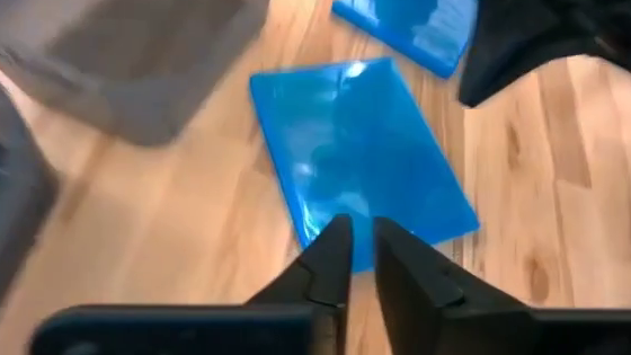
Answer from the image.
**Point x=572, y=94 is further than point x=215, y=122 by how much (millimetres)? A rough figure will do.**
103mm.

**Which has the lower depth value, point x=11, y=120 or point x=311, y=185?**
Point x=11, y=120.

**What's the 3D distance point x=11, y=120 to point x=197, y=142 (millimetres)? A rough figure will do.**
105mm.

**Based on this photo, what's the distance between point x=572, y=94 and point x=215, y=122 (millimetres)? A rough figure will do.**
381mm.

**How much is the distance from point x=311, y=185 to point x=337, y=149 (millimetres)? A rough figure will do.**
39mm.

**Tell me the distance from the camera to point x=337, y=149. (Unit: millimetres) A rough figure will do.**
288mm.

